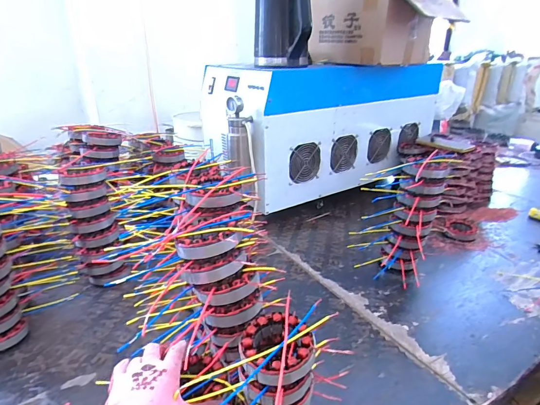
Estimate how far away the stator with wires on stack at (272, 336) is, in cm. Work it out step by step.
Opposite edges: (239, 349), (314, 349)
True span ≈ 8.8 cm
Apparent span = 314 − 239 = 75 px
Focal length ≈ 360 px
Depth = focal length × true span / apparent span = 360 × 8.8 / 75 = 42.2 cm
